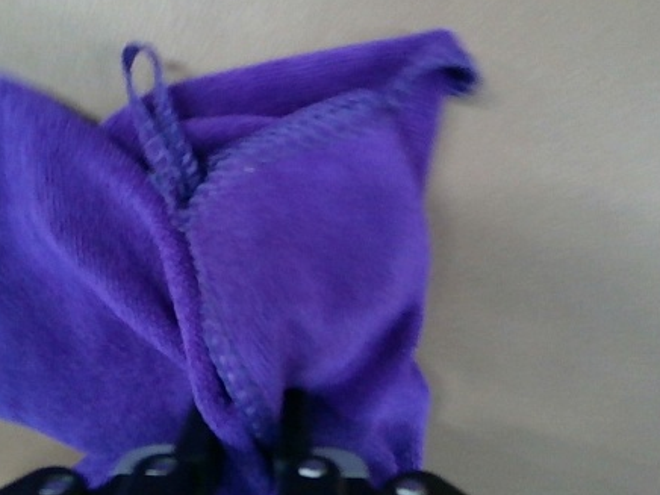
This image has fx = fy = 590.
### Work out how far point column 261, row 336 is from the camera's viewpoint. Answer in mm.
129 mm.

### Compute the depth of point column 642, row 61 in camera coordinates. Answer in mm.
157 mm.

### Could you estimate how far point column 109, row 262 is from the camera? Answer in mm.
141 mm.

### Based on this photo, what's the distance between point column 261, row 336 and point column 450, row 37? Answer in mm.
88 mm.

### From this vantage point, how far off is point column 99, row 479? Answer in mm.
152 mm.

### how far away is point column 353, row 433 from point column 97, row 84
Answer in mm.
116 mm.

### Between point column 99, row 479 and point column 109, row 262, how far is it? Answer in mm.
58 mm.

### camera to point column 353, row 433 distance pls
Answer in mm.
144 mm.

